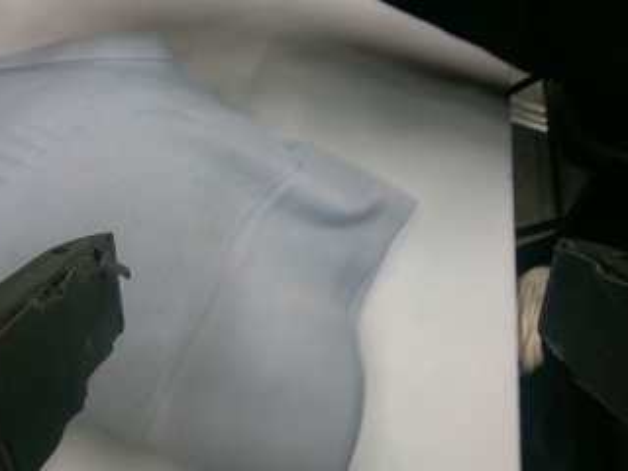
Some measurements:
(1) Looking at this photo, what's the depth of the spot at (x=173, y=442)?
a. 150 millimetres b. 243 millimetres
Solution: a. 150 millimetres
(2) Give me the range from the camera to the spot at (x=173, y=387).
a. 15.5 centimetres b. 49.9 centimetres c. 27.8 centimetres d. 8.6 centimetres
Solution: a. 15.5 centimetres
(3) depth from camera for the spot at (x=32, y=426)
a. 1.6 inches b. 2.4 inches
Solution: b. 2.4 inches
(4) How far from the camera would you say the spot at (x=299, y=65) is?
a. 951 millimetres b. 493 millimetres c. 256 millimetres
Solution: c. 256 millimetres
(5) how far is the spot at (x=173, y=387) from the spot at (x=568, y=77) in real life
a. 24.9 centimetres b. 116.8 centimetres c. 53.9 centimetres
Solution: a. 24.9 centimetres
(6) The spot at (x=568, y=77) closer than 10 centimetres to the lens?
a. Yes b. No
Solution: b. No
